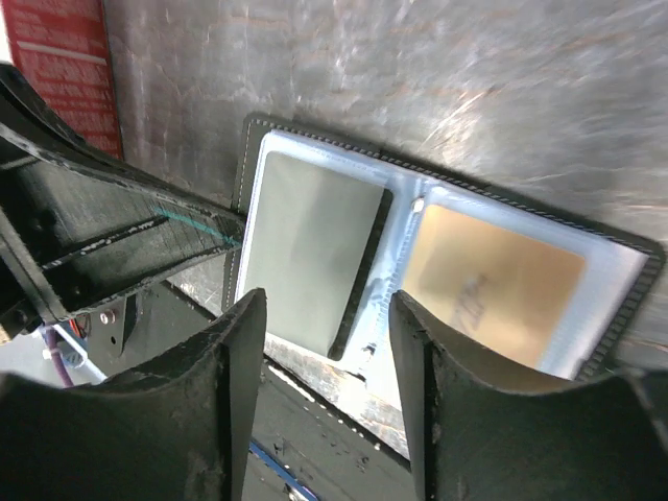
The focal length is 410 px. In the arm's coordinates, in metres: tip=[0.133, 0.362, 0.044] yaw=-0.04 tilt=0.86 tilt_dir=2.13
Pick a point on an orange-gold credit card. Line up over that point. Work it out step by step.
Orange-gold credit card: pixel (497, 284)
Spot straight below the gripper: (360, 283)
Gap right in the image ≈ 0.053 m
Gap up in the image ≈ 0.007 m
Image right, in the arm's axes = (cos(yaw), sin(yaw)) = (cos(-0.04), sin(-0.04)) = (0.999, -0.040)
Image up, in the arm's axes = (-sin(yaw), cos(yaw)) = (0.040, 0.999)
Move = gap right * image right + gap up * image up = 0.053 * (0.999, -0.040) + 0.007 * (0.040, 0.999) = (0.053, 0.005) m
New position = tip + move = (0.133, 0.362) + (0.053, 0.005) = (0.186, 0.367) m
Distance to move = sqrt(0.053^2 + 0.005^2) = 0.053 m
Already lined up (within 0.02 m)? 0.053 >= 0.02, so no
